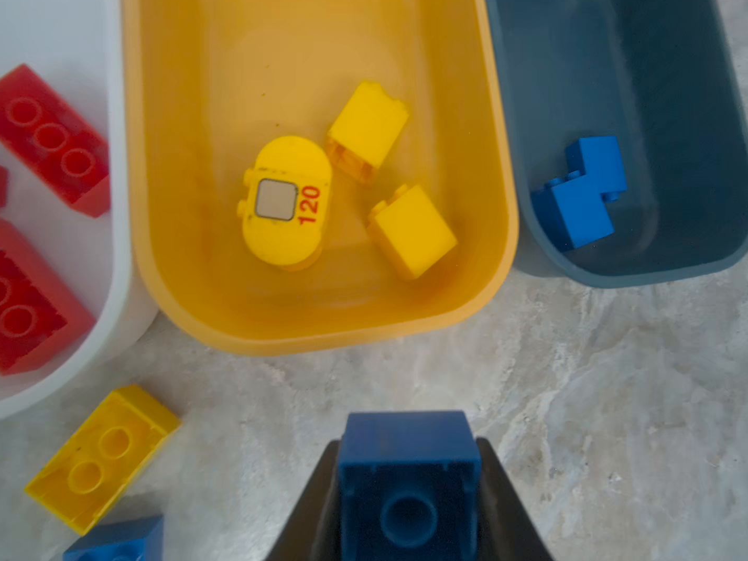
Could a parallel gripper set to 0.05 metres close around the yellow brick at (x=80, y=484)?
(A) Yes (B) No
(A) Yes
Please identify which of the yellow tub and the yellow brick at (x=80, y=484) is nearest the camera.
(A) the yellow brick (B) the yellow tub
(A) the yellow brick
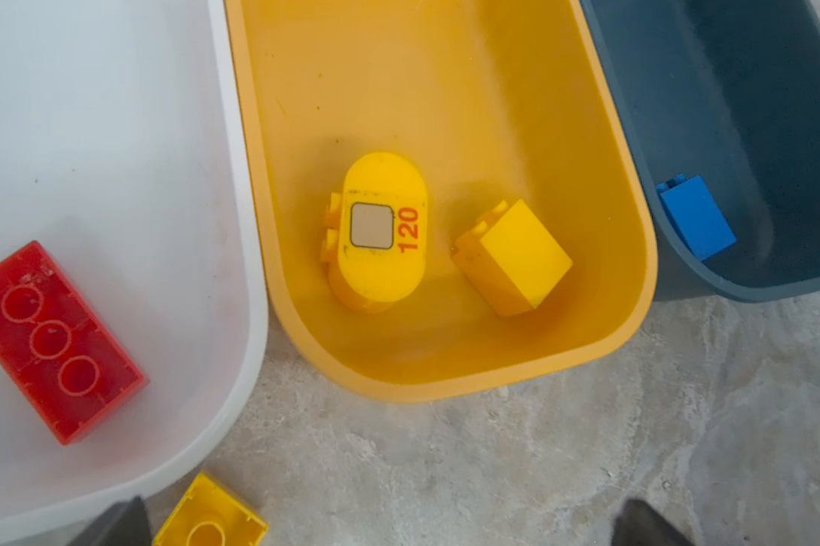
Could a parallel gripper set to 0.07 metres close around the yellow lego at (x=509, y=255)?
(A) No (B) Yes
(B) Yes
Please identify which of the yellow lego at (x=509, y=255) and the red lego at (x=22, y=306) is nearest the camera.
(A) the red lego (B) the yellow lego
(A) the red lego
